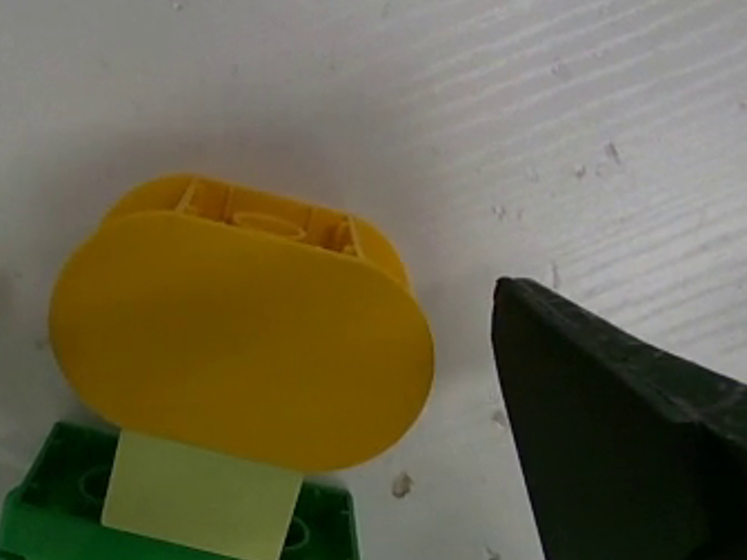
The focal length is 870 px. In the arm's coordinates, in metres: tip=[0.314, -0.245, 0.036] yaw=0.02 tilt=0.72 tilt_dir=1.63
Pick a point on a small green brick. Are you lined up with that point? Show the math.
Small green brick: at (52, 541)
Spot straight below the gripper: (230, 298)
Gap right in the image ≈ -0.031 m
Gap up in the image ≈ -0.041 m
Image right, in the arm's axes = (cos(yaw), sin(yaw)) = (cos(0.02), sin(0.02)) = (1.000, 0.020)
Image up, in the arm's axes = (-sin(yaw), cos(yaw)) = (-0.020, 1.000)
Move = gap right × image right + gap up × image up = -0.031 × (1.000, 0.020) + (-0.041) × (-0.020, 1.000) = (-0.030, -0.042) m
Target = tip + move = (0.314, -0.245) + (-0.030, -0.042) = (0.284, -0.287) m
Distance to move = √((-0.030)² + (-0.042)²) = 0.052 m
Lined up (within 0.02 m)? 0.052 ≥ 0.02, so no
